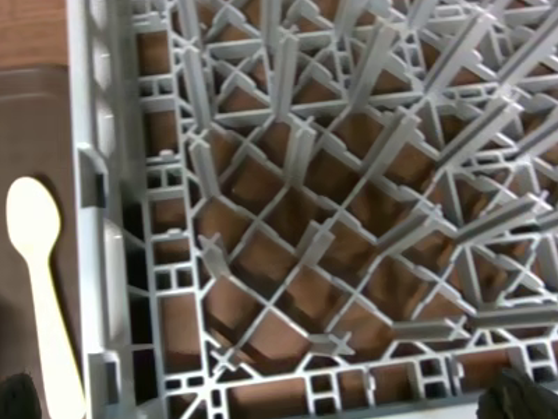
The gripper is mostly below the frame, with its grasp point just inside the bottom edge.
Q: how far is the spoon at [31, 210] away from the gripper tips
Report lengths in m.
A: 0.256 metres away.
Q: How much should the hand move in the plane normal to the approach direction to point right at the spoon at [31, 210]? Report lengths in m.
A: It's 0.147 metres left and 0.031 metres down.
